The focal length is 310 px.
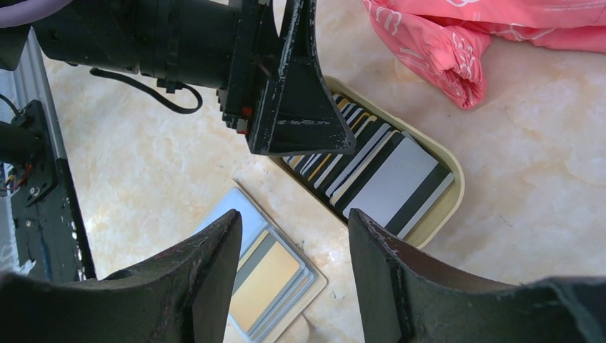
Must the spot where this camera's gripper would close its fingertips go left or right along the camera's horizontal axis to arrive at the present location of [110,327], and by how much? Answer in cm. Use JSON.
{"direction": "left", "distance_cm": 2.8}

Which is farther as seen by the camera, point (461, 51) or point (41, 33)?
point (461, 51)

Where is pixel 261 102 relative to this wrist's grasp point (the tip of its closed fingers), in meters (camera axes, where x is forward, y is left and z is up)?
(0.037, 0.021, 0.063)

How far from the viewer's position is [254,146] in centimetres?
19.4

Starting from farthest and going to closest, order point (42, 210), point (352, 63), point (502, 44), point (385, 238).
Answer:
point (42, 210), point (352, 63), point (502, 44), point (385, 238)

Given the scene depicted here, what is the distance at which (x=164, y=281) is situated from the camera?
6.6 cm

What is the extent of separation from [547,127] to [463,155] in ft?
0.224

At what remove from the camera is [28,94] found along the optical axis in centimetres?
58.1

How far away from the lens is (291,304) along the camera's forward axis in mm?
292

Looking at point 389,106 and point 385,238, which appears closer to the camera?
point 385,238

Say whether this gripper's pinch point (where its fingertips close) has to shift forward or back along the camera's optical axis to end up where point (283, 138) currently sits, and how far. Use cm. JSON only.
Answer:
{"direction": "forward", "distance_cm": 6.3}

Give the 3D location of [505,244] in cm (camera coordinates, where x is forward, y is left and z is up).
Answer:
(24.9, -16.4, -5.7)

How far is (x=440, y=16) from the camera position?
0.250 metres

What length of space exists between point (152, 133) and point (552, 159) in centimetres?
45.6

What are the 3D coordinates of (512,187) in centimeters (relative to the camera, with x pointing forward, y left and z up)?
(25.7, -17.5, -1.2)

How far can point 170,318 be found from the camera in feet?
0.218

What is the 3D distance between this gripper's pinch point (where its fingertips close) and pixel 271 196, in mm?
191

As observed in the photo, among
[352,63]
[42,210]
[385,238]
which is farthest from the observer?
[42,210]

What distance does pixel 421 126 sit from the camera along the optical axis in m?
0.296

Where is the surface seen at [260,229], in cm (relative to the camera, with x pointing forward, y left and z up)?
(32.2, 4.5, -5.8)

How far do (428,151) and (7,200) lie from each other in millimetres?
664

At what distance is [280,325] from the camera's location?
11.55 inches

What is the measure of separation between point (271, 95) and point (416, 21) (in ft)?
0.468

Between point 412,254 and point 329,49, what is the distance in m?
0.313

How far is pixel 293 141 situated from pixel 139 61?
0.107 meters

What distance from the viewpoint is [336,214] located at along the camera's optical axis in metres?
0.281

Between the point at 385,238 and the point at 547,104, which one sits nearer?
the point at 385,238
